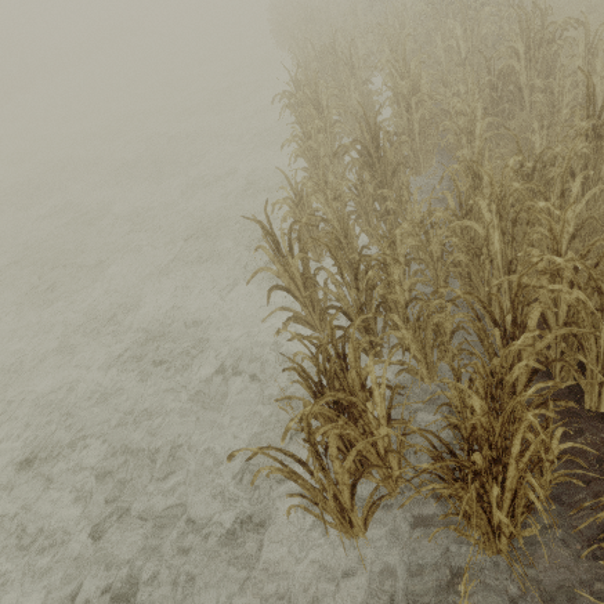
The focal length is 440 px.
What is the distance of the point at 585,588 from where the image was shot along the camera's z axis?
2898 millimetres

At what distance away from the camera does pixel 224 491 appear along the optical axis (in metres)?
4.53

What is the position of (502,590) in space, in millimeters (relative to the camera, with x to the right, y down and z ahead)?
(1481, 2132, 3068)

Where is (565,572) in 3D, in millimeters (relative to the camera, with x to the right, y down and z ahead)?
(1916, 1965, 3001)

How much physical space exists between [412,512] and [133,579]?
2.70 metres

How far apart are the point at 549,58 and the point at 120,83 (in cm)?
3182

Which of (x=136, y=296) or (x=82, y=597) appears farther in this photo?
(x=136, y=296)

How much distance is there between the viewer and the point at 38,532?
489 centimetres

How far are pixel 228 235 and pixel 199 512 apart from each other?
225 inches

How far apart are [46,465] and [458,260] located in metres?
5.63

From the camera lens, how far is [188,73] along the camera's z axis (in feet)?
85.4

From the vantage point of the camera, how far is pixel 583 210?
5.11 m

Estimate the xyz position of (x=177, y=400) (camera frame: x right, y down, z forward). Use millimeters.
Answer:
(-1602, 1295, 5787)

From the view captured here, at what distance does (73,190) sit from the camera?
14.7 meters

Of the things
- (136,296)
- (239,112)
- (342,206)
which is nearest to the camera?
(342,206)

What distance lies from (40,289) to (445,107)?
897 cm

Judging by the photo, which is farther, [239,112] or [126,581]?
[239,112]

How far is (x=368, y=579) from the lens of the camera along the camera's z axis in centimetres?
344

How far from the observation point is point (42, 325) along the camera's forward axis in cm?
846

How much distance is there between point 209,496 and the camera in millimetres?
4535

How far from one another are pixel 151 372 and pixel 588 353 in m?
5.38

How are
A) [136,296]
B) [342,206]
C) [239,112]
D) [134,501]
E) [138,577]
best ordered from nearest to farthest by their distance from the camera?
[138,577] < [134,501] < [342,206] < [136,296] < [239,112]

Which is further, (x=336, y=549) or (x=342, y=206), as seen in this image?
(x=342, y=206)
